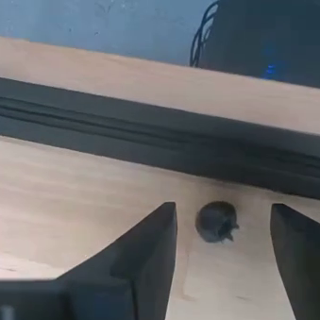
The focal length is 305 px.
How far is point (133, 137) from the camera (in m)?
0.112
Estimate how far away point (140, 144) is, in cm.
11.1
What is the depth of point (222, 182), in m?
0.113
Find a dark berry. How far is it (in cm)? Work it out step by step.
Pixel: (217, 224)
Endpoints: (195, 225), (236, 218)
Apparent size = √((236 − 195)² + (225 − 218)²) = 42 px
Physical size ≈ 1.5 cm
Depth = focal length × physical size / apparent size = 305 × 1.5 / 42 = 10.9 cm
